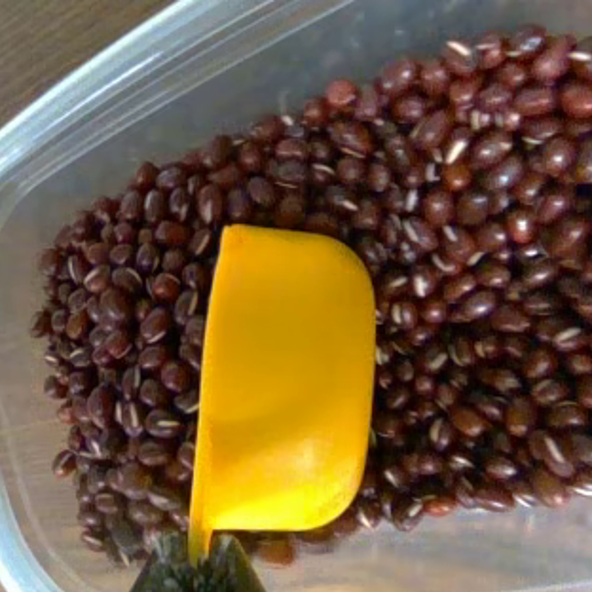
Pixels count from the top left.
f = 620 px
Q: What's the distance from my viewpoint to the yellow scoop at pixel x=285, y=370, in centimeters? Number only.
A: 10.4
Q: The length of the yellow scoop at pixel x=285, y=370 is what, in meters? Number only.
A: 0.054
